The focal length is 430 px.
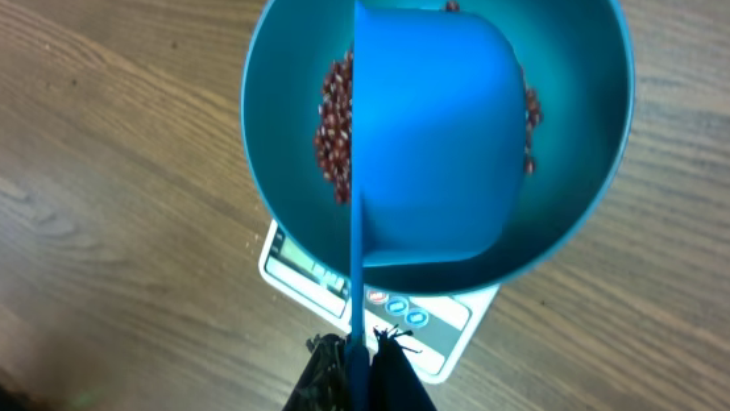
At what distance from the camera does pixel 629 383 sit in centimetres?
24.9

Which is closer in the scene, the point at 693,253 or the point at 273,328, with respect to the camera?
the point at 693,253

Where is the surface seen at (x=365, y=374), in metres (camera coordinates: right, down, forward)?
(0.000, 0.030, 0.075)

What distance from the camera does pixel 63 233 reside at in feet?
1.316

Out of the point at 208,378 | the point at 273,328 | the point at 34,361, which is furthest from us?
the point at 34,361

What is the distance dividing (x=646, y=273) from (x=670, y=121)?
0.087 meters

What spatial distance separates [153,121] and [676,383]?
41.1 centimetres

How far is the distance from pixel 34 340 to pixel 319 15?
0.435m

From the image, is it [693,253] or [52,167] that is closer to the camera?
[693,253]

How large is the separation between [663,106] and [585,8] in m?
0.108

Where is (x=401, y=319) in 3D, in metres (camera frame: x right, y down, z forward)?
(0.024, 0.074, 0.276)

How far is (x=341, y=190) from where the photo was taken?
0.786 ft

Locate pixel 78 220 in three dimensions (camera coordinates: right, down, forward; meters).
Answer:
(-0.263, 0.014, 0.393)

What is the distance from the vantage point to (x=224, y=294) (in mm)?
344

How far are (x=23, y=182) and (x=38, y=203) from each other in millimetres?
29

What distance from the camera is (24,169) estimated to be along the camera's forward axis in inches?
16.25

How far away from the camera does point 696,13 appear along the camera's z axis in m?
0.225

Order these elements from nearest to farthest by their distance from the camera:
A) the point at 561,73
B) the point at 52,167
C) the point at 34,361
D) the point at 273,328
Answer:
1. the point at 561,73
2. the point at 273,328
3. the point at 52,167
4. the point at 34,361

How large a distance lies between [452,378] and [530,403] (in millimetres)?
50

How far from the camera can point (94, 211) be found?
0.386m

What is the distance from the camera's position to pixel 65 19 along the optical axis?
38.1 cm

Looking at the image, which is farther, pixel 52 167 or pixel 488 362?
pixel 52 167

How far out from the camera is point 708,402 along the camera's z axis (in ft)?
0.775
